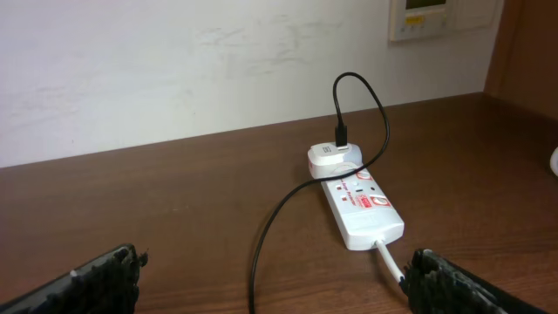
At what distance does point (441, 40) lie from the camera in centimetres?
58.7

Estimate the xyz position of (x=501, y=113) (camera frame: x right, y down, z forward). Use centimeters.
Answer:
(44.3, -8.4, 55.0)

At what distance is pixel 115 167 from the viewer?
540 millimetres

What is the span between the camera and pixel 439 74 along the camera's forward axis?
62.5 centimetres

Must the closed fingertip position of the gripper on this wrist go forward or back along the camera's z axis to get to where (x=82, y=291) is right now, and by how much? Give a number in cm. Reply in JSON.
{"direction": "back", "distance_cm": 2.7}

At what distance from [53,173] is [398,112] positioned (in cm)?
71.1

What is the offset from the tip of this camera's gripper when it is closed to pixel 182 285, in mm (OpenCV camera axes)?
(-97, 99, 196)

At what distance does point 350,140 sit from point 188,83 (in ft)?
1.101

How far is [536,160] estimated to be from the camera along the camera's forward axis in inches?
16.06

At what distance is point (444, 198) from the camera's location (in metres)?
0.359

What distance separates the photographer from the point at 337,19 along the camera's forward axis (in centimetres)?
54.4

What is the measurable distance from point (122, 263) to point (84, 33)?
1.872 feet

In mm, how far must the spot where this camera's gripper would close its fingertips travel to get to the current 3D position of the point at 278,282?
208

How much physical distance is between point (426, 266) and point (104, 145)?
26.30 inches

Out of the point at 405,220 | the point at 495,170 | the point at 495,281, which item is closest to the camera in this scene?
the point at 495,281

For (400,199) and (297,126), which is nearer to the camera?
(400,199)

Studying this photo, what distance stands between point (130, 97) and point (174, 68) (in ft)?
0.360

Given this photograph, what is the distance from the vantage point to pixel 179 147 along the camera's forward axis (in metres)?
0.580

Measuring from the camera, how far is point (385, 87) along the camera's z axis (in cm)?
62.4

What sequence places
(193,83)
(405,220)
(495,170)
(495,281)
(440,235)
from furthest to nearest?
1. (193,83)
2. (495,170)
3. (405,220)
4. (440,235)
5. (495,281)

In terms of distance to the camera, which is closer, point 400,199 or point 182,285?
point 182,285

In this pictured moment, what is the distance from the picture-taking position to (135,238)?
360 millimetres

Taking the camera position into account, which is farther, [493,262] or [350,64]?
[350,64]

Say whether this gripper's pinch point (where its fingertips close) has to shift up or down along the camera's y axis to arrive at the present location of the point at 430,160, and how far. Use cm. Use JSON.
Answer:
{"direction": "up", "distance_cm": 2.8}

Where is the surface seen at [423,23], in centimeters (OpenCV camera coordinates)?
(29.2, -26.5, 55.7)

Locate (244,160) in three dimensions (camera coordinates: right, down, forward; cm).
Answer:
(-5.6, 0.8, 50.1)

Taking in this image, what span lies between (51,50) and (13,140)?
0.218 meters
